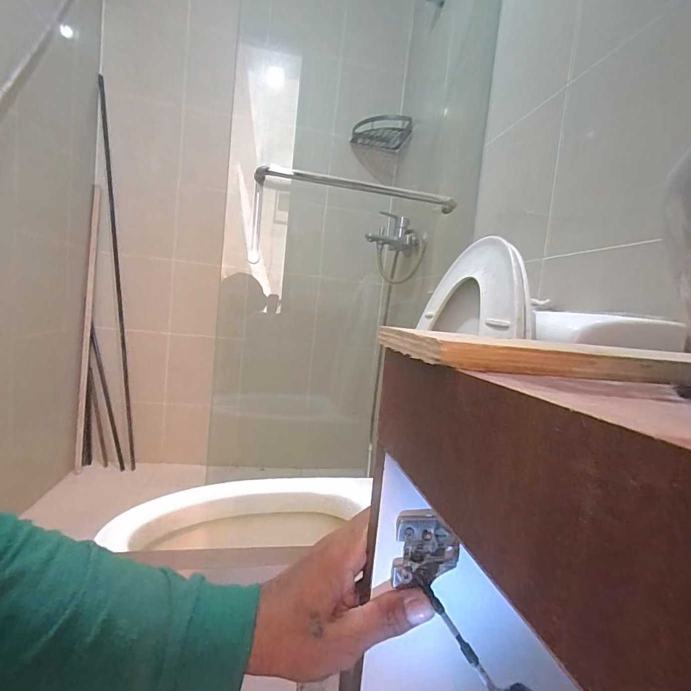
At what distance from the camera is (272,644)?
272 millimetres

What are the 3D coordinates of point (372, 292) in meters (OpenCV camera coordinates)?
(0.108, -0.216, 1.612)

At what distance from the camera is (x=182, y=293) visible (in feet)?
5.438

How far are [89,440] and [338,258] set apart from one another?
126.5 cm

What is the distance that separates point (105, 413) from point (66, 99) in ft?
3.756

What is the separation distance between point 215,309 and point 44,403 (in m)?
0.732

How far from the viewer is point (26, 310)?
4.513ft

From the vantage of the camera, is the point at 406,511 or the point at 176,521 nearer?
the point at 406,511

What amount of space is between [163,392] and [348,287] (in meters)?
0.901

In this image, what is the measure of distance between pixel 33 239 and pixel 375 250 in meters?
1.099

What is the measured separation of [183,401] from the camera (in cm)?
170.1

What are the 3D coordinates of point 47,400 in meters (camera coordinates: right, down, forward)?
(-1.151, 0.212, 1.541)

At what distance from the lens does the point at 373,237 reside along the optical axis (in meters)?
1.327

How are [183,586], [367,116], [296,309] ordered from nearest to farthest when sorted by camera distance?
[183,586] < [367,116] < [296,309]

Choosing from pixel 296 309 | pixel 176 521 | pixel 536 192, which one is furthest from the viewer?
pixel 296 309

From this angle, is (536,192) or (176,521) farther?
(536,192)

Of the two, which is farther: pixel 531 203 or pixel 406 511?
pixel 531 203

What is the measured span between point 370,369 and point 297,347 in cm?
40.0

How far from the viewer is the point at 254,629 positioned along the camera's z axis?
0.281 metres

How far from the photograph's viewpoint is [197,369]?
1.684 meters

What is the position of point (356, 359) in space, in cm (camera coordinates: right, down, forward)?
(5.0, 6.4, 185.2)

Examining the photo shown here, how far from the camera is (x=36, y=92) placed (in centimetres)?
119.4

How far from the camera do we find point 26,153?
4.029 ft
